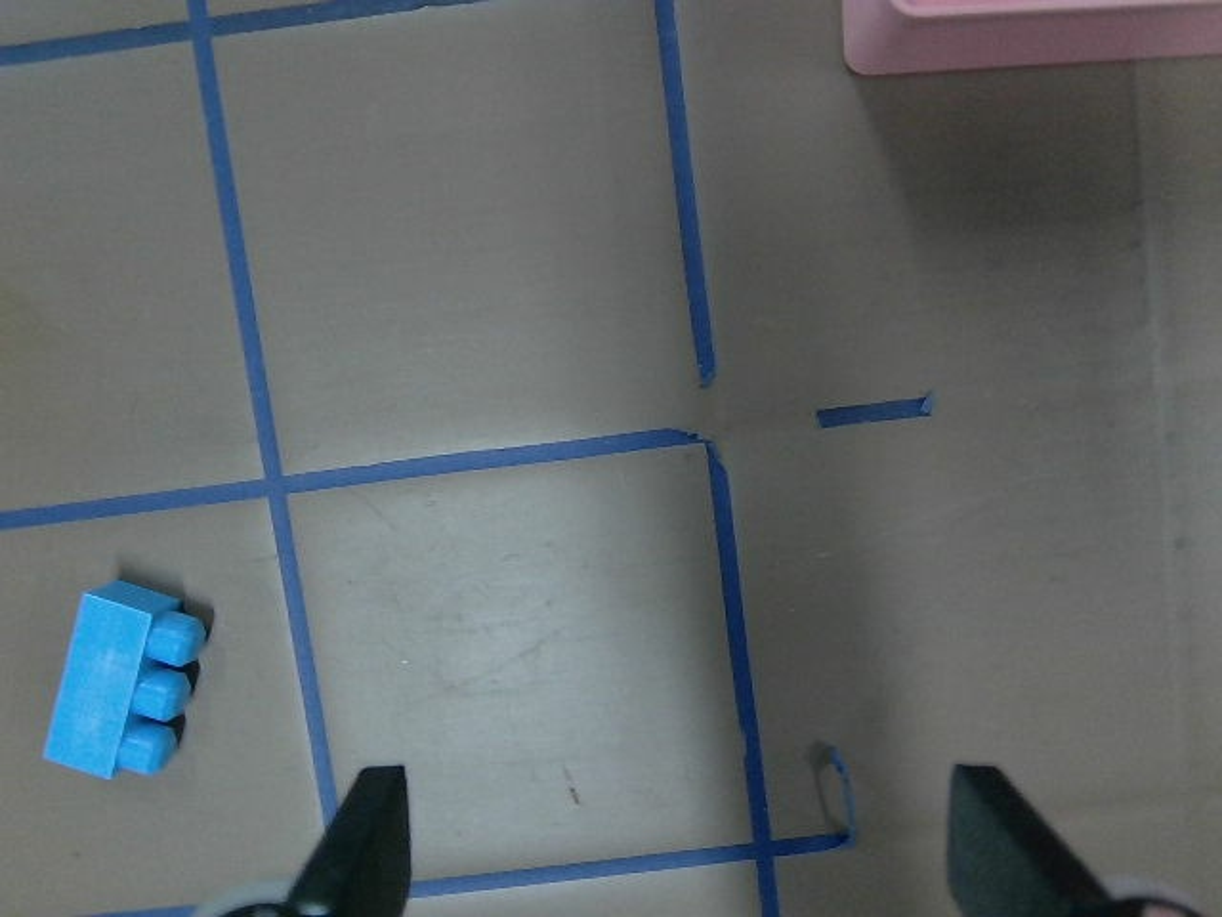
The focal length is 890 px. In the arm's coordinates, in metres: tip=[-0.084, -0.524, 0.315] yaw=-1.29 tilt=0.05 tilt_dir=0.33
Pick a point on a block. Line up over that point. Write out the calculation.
Block: at (121, 688)
Where the gripper would land: (645, 531)
Offset right in the image ≈ -0.279 m
Offset up in the image ≈ -0.076 m
Image right, in the arm's axes = (cos(yaw), sin(yaw)) = (cos(-1.29), sin(-1.29)) = (0.277, -0.961)
Image up, in the arm's axes = (-sin(yaw), cos(yaw)) = (0.961, 0.277)
Move = offset right · image right + offset up · image up = -0.279 · (0.277, -0.961) + (-0.076) · (0.961, 0.277) = (-0.150, 0.247) m
New position = tip + move = (-0.084, -0.524) + (-0.150, 0.247) = (-0.234, -0.277) m
Length of the move = √((-0.150)² + 0.247²) = 0.289 m
Lined up already (within 0.02 m)? 0.289 ≥ 0.02, so no
